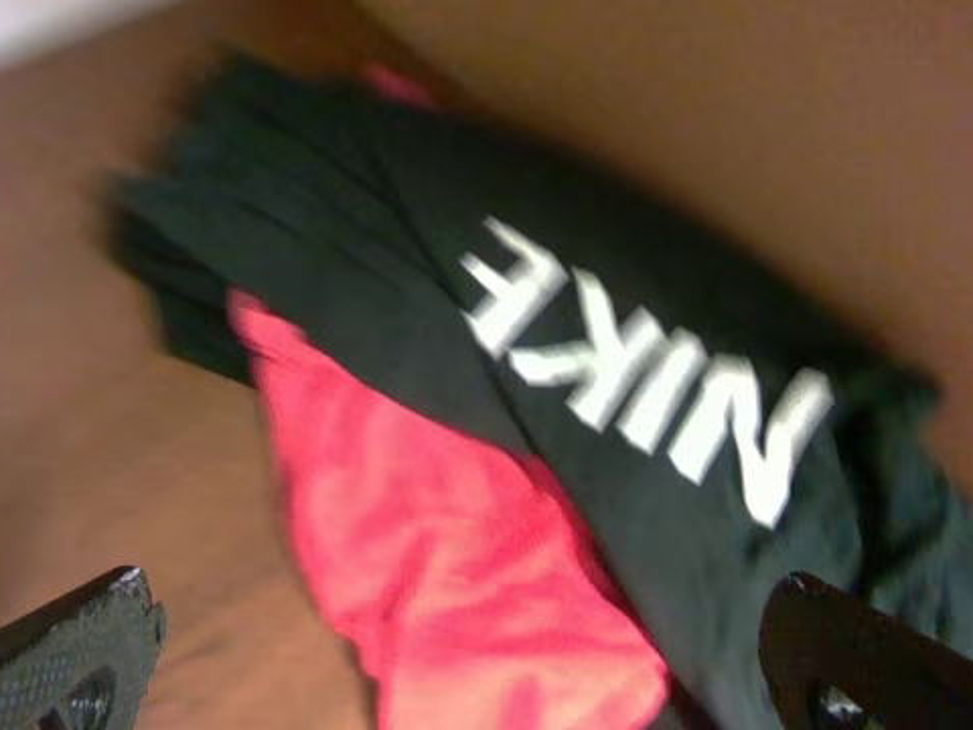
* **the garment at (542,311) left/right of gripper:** right
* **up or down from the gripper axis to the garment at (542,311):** down
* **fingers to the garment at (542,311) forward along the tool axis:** 29.5 cm
